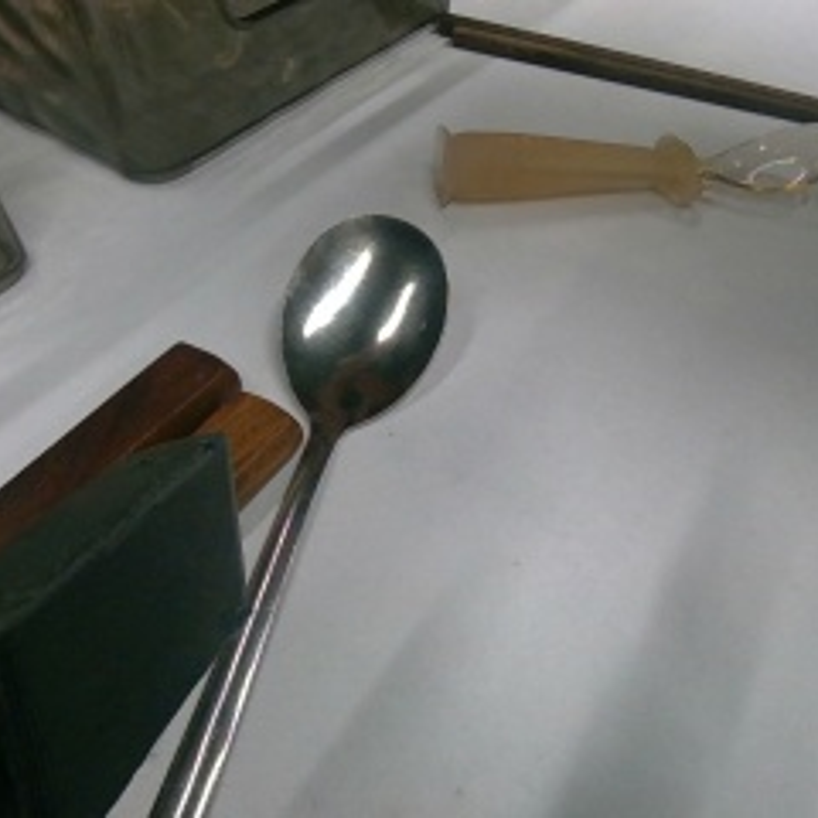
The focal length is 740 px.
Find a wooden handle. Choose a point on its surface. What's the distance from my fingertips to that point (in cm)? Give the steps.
Where the fingertips would meet: pixel (588, 458), depth ≈ 11.4 cm
Wooden handle: pixel (495, 165), depth ≈ 20.6 cm
Ahead = object depth − fingertip depth = 20.6 − 11.4 = 9.2 cm
Right of the fingertips ≈ -1.8 cm
Down from the fingertips ≈ -7.5 cm
Straight-line distance = √(ahead² + right² + down²) = √(9.2² + (-1.8)² + (-7.5)²) = 12.0 cm
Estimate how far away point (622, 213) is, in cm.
22.2
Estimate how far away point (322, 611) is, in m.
0.134
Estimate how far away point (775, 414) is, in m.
0.180
